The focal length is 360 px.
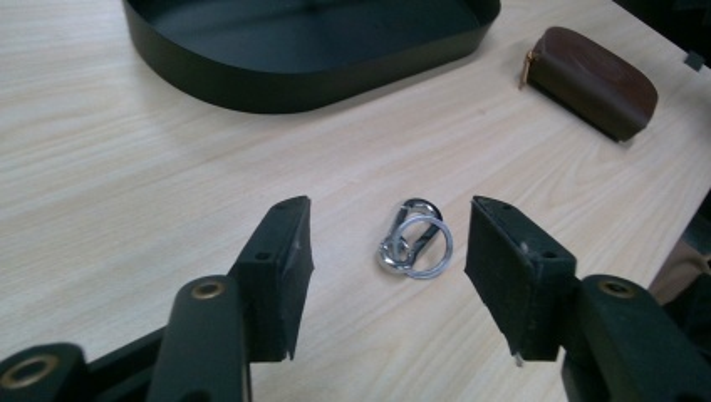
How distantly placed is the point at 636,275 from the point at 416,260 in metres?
0.143

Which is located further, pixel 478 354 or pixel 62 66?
pixel 62 66

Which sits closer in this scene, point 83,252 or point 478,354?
point 83,252

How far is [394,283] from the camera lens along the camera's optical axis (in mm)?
169

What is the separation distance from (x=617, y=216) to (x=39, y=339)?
12.13 inches

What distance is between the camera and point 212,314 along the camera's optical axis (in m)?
0.062

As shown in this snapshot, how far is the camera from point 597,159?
271mm

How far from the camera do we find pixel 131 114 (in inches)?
7.05

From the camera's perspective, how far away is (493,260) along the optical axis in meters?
0.086

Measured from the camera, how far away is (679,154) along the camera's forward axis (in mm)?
311

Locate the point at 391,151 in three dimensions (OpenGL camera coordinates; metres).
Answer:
(0.022, 0.029, -0.215)

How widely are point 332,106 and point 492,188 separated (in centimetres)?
11.0

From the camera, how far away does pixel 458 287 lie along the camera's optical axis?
0.177 meters

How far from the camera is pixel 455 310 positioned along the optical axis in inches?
6.68

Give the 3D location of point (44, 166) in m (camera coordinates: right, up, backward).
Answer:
(-0.132, 0.014, -0.153)

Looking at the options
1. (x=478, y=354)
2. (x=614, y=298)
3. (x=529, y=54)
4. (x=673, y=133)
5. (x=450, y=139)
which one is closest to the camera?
(x=614, y=298)

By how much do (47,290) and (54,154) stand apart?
6.3 cm

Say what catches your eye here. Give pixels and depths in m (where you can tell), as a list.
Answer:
- silver rings [415, 240]
- bench [108, 168]: 0.161 m
